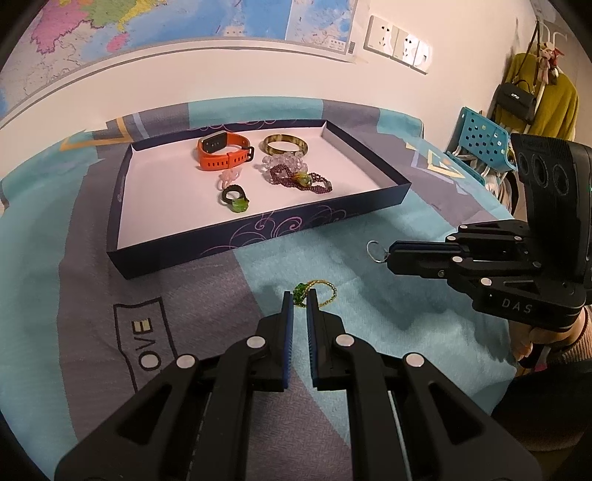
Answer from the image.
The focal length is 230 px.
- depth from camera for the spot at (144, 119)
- The spot at (144, 119) sits about 25.6 cm away.
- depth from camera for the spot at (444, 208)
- The spot at (444, 208) sits about 27.7 cm away.
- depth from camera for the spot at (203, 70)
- The spot at (203, 70) sits about 26.6 cm away.
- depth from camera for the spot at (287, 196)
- The spot at (287, 196) sits about 22.7 cm away.
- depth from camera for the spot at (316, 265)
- The spot at (316, 265) sits about 17.7 cm away.
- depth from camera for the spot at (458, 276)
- The spot at (458, 276) sits about 11.3 cm away.
